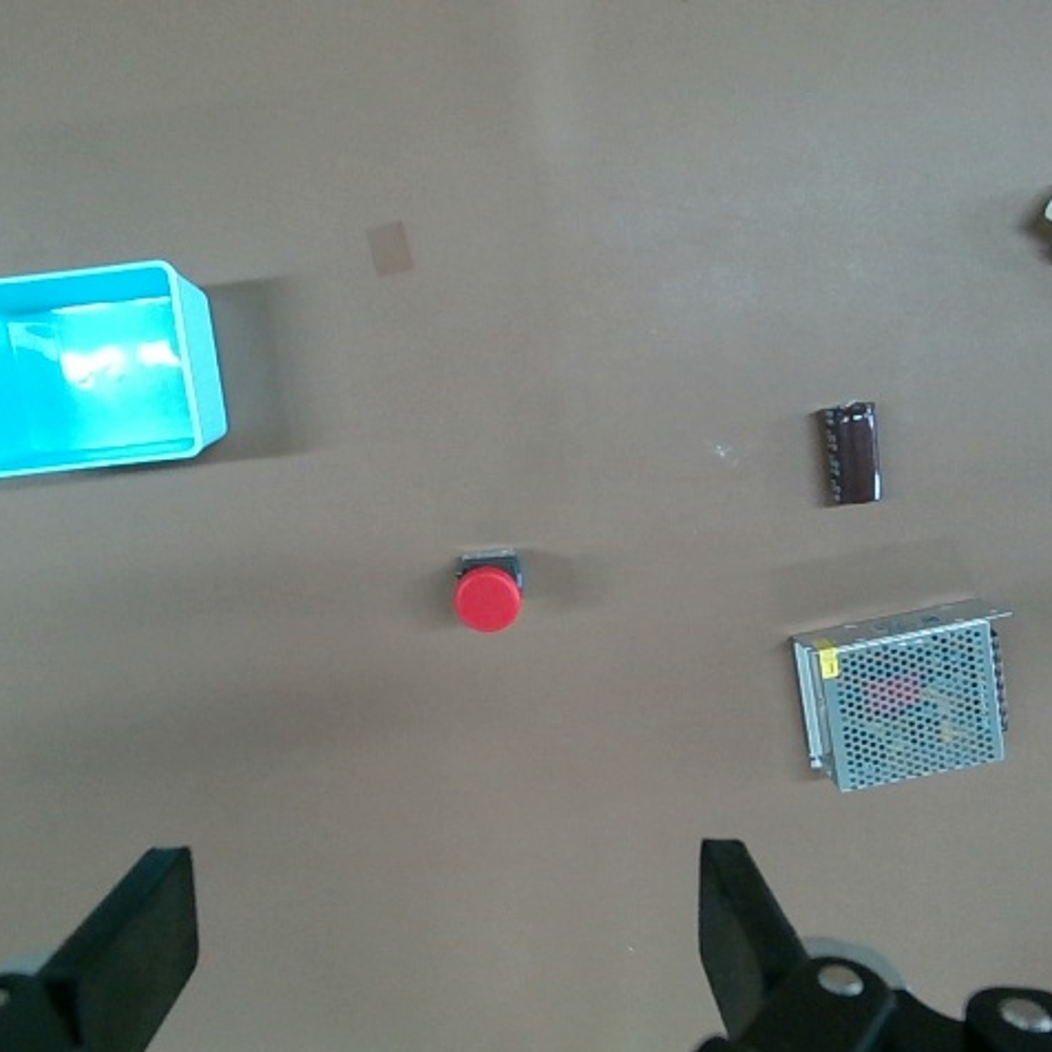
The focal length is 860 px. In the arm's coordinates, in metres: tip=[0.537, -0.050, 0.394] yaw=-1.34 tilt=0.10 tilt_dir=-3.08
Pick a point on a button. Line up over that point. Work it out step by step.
Button: at (493, 600)
Where the gripper would land: (500, 521)
Error right in the image ≈ -0.003 m
Error up in the image ≈ -0.034 m
Image right, in the arm's axes = (cos(yaw), sin(yaw)) = (cos(-1.34), sin(-1.34)) = (0.229, -0.973)
Image up, in the arm's axes = (-sin(yaw), cos(yaw)) = (0.973, 0.229)
Move = error right × image right + error up × image up = -0.003 × (0.229, -0.973) + (-0.034) × (0.973, 0.229) = (-0.034, -0.005) m
Target = tip + move = (0.537, -0.050) + (-0.034, -0.005) = (0.503, -0.055) m
Distance to move = √((-0.034)² + (-0.005)²) = 0.034 m
Lined up before the move (within 0.02 m)? 0.034 ≥ 0.02, so no
